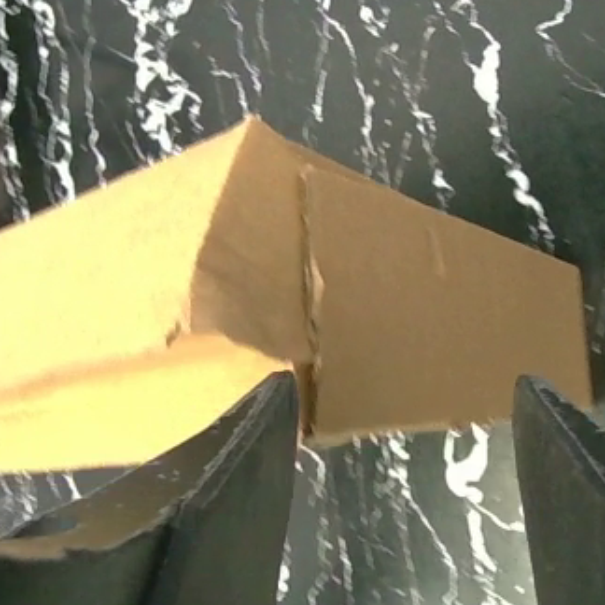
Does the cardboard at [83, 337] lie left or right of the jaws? Left
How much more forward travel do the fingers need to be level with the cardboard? 8 mm
